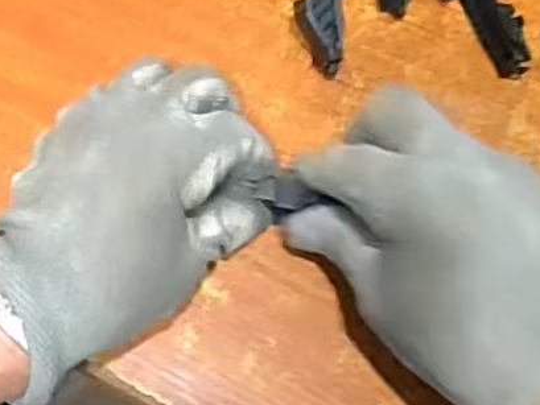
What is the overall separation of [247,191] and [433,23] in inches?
5.69

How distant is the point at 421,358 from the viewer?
12.17 inches

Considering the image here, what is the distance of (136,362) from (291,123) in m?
0.132

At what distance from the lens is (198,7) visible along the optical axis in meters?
0.408

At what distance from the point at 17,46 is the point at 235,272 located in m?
0.152

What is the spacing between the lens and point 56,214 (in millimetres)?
295

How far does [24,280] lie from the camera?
28.7cm

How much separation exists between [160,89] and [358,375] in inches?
5.73

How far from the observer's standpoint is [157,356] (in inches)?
13.66

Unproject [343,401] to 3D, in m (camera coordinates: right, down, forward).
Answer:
(0.029, 0.081, 0.354)

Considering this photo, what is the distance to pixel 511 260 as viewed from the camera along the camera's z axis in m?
0.294

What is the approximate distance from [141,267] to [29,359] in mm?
51

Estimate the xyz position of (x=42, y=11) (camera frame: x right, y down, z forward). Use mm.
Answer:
(-114, -96, 391)

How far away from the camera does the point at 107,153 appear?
0.296 metres

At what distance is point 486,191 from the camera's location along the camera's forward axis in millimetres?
302

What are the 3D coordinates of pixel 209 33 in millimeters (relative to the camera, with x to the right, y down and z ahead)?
(-31, -85, 404)

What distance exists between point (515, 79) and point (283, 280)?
0.158 metres

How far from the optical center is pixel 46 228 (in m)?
0.293
